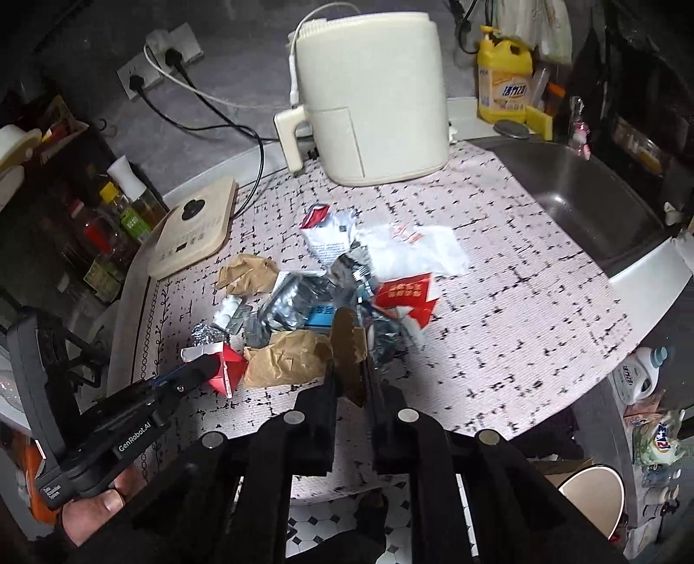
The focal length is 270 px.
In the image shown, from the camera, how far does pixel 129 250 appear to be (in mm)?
395

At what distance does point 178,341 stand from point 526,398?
1.324 feet

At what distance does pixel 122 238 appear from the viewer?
37.7cm

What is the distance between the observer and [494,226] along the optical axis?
28.8cm

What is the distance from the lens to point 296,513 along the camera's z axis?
86.1cm

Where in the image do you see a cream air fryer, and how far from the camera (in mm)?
(373,95), 249 mm

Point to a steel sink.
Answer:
(577, 195)

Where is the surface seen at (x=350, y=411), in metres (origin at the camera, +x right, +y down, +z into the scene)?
(0.003, 0.098, 0.216)

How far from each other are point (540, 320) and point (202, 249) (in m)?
0.443

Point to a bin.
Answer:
[594,495]

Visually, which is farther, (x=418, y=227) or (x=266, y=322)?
(x=418, y=227)

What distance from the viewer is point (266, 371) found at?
18.5 centimetres

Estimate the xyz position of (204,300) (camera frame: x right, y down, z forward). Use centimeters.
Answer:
(-19.8, 0.4, 33.3)

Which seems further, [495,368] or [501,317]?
[501,317]

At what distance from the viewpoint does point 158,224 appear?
0.437m

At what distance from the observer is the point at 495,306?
0.235 m

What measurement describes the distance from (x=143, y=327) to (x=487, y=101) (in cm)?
80.4

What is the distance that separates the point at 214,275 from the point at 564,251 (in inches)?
18.65

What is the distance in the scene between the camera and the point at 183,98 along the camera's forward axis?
336 mm
